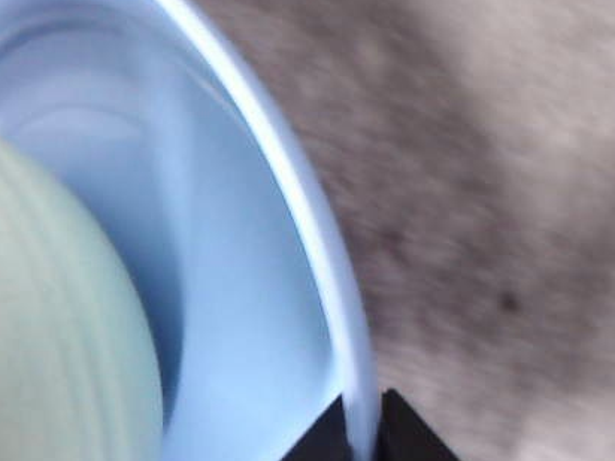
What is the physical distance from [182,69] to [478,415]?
0.09 meters

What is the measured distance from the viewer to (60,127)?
0.543 feet

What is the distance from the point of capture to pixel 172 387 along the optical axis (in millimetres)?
153

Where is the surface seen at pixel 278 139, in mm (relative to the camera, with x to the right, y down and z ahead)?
(-5, -15, 112)

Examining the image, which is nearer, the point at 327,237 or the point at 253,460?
the point at 327,237

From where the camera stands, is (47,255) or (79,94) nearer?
(47,255)

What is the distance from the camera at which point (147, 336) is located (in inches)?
5.15

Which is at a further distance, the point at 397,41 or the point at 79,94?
the point at 79,94

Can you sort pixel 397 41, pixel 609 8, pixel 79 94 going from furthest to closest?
pixel 79 94 > pixel 397 41 > pixel 609 8

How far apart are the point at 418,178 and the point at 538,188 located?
0.02m

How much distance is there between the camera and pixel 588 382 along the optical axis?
116mm

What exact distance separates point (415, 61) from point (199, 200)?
2.08 inches

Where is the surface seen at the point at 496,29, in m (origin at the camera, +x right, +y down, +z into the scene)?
(0.033, -0.035, 0.117)

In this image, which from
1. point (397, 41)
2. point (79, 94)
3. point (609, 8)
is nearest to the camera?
point (609, 8)

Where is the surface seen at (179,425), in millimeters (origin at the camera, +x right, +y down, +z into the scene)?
(-28, 44, 153)

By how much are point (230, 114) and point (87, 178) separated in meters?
0.05

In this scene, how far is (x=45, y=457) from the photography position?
0.333ft

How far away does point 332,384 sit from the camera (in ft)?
0.42

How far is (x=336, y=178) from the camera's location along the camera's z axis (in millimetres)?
139

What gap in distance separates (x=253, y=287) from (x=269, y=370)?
0.02 m

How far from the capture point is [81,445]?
4.23 inches

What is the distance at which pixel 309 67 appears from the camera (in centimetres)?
13.9

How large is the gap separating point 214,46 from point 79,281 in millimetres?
46
